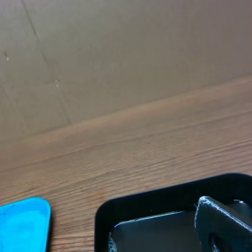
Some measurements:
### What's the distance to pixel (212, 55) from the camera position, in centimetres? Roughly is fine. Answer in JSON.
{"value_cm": 60}

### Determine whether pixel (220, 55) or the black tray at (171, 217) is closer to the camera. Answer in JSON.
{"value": "black tray at (171, 217)"}

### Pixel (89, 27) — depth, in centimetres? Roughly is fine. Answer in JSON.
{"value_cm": 54}

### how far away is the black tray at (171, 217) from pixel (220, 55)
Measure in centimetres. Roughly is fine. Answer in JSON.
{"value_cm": 45}

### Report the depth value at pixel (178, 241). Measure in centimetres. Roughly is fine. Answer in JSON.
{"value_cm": 27}

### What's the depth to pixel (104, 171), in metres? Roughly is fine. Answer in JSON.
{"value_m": 0.42}

